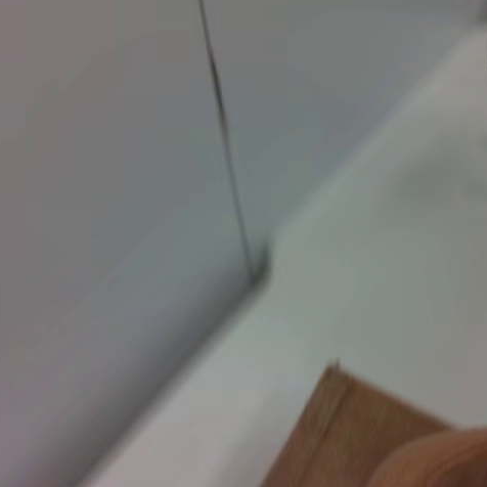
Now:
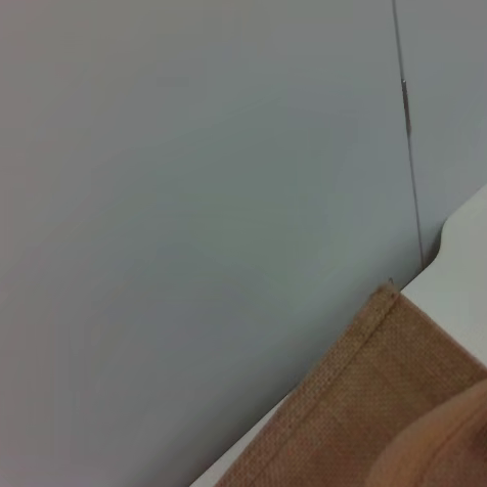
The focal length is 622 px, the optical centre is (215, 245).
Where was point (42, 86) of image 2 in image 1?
out of view
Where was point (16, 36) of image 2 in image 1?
out of view
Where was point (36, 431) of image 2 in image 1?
out of view
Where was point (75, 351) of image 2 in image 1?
out of view
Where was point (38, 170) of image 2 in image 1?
out of view
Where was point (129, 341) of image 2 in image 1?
out of view
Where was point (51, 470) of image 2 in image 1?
out of view
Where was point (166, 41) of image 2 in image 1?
out of view
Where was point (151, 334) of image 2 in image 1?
out of view
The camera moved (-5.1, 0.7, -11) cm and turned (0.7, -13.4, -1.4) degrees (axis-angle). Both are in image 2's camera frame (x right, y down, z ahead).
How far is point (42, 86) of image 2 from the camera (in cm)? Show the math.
Match in image 1: out of view, so can't triangulate
Estimated depth ≈ 30.2 cm
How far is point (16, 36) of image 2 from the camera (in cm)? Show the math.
Match in image 1: out of view, so can't triangulate
Estimated depth ≈ 28.7 cm
